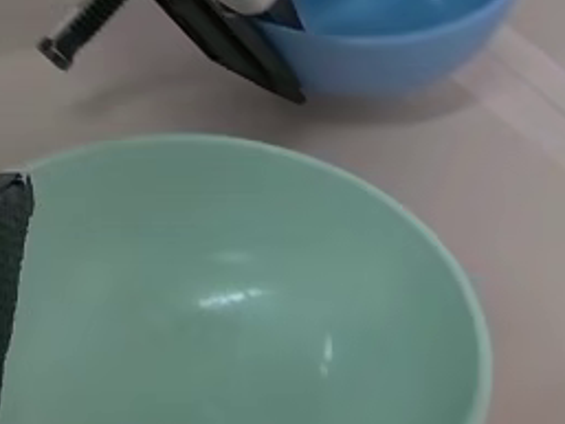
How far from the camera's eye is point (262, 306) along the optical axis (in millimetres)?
270

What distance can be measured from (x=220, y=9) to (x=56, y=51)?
66 mm

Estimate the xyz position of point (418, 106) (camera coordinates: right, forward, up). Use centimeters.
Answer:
(5.8, 36.8, 4.5)

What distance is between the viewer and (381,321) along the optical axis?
0.25 meters

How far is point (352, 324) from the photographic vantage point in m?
0.26

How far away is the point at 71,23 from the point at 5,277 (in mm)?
227

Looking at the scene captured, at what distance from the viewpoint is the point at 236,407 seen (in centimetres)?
25.5

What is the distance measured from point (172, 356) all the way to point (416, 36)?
13.3cm

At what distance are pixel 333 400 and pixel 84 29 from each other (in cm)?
15.5

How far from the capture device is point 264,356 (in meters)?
0.26

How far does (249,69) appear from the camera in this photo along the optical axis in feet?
1.03

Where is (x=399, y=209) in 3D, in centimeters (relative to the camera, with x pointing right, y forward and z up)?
(3.3, 24.6, 0.1)

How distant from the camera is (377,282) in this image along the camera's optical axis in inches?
10.00

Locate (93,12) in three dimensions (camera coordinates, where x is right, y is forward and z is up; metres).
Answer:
(-0.067, 0.301, 0.071)

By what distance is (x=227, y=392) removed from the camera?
10.14 inches

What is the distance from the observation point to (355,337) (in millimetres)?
256
